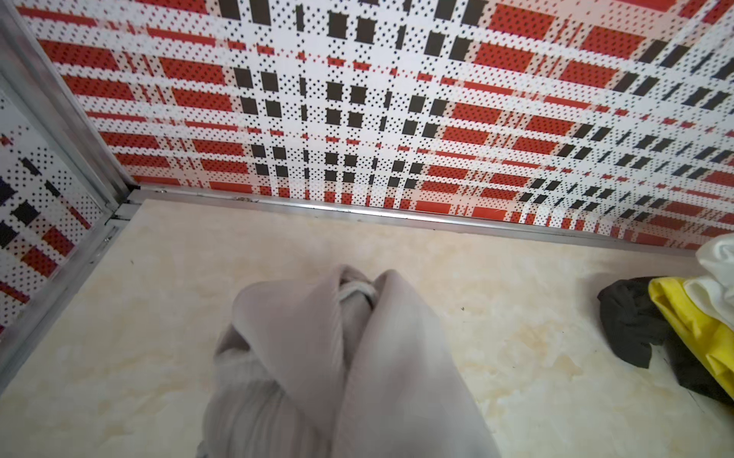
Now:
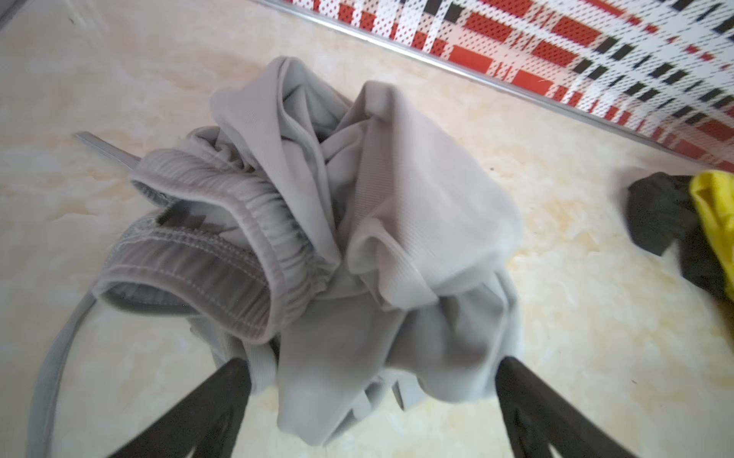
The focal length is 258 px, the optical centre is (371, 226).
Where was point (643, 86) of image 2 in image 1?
[584, 201]
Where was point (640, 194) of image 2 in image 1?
[605, 308]
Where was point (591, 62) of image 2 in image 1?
[531, 194]
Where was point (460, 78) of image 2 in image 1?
[424, 229]
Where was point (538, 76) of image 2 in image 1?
[492, 208]
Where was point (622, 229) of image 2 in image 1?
[601, 343]
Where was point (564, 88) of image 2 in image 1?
[518, 213]
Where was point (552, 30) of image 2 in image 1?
[490, 181]
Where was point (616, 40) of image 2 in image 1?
[544, 180]
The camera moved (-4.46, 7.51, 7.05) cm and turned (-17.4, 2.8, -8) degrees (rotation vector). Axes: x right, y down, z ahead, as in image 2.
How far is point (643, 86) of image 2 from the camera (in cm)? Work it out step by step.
Same point in image 1: (584, 201)
Lens distortion: small, but non-square pixels can throw off triangulation
Estimated depth ≈ 41.7 cm
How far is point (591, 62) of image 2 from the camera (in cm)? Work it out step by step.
Same point in image 1: (531, 194)
Lens distortion: small, but non-square pixels can throw off triangulation
Estimated depth ≈ 39.2 cm
